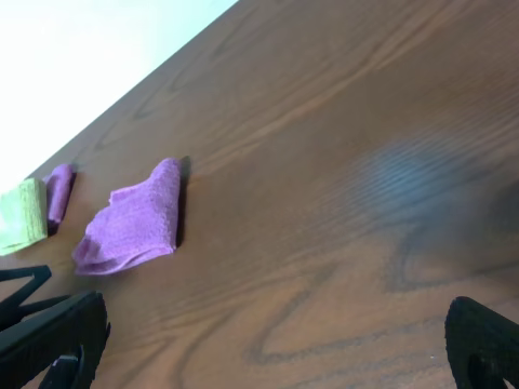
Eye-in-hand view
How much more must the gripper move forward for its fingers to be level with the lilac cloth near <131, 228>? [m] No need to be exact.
0.30 m
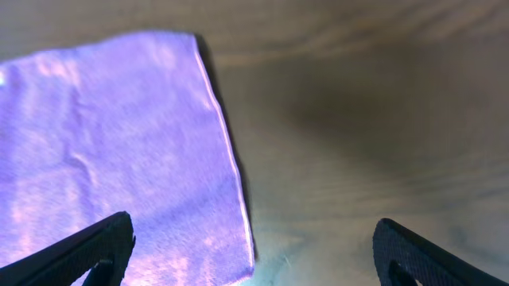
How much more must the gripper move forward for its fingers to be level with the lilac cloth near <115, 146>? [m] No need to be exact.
0.17 m
